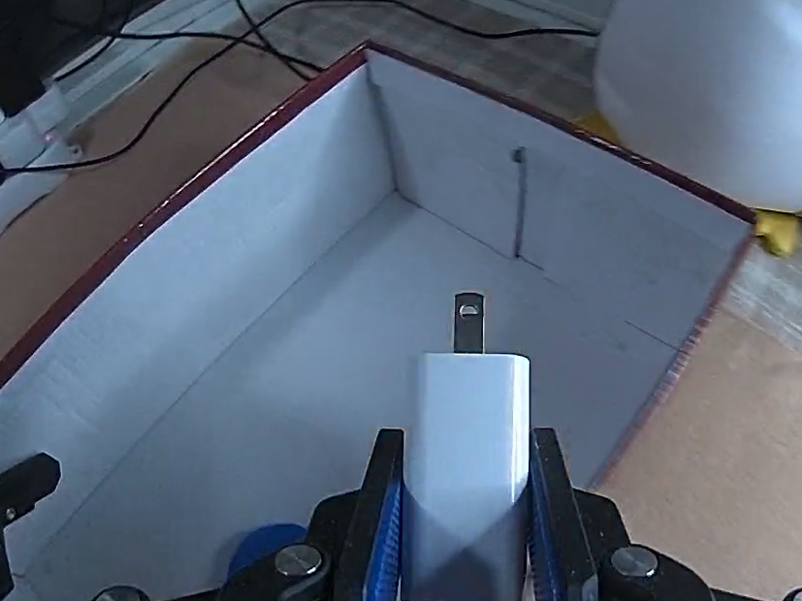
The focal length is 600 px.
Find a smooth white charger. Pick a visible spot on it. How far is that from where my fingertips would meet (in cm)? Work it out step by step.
Where the fingertips would meet: pixel (468, 457), depth ≈ 12.9 cm
Smooth white charger: pixel (468, 443), depth ≈ 10.2 cm
Forward = object depth − fingertip depth = 10.2 − 12.9 = -2.7 cm
Right of the fingertips ≈ 0.0 cm
Down from the fingertips ≈ -1.0 cm
Distance = √(forward² + right² + down²) = √((-2.7)² + 0.0² + (-1.0)²) = 2.9 cm
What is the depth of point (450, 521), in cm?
9.6
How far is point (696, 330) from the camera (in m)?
0.172
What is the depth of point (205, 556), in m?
0.229
